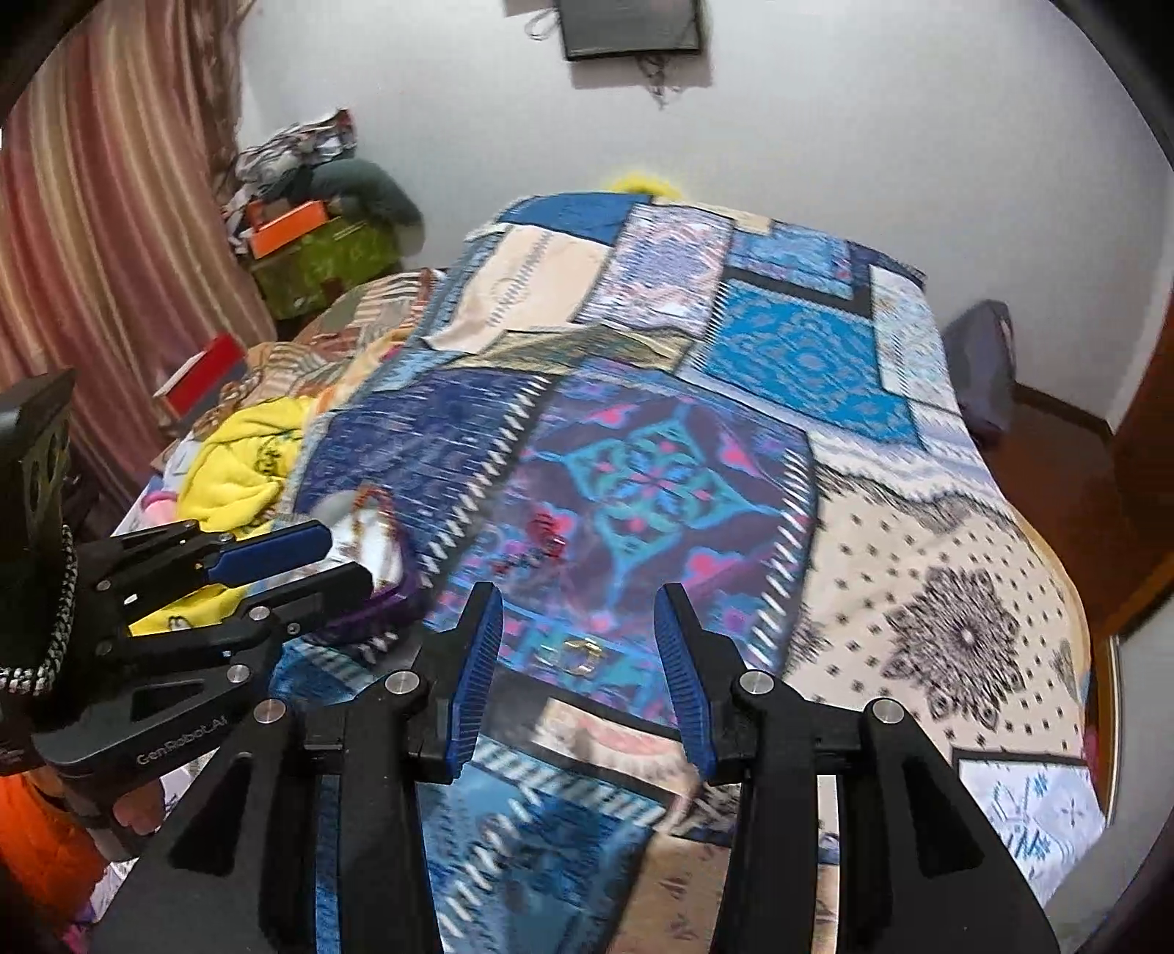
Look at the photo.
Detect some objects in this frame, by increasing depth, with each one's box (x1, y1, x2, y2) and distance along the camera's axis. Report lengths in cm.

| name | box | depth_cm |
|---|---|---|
| purple basket | [304, 526, 427, 647] | 23.2 |
| patchwork bedsheet | [282, 193, 1101, 954] | 32.4 |
| yellow cloth | [131, 396, 315, 636] | 46.4 |
| orange box | [249, 200, 329, 259] | 110.6 |
| yellow cloth | [605, 171, 682, 200] | 117.3 |
| green box | [249, 217, 399, 320] | 128.3 |

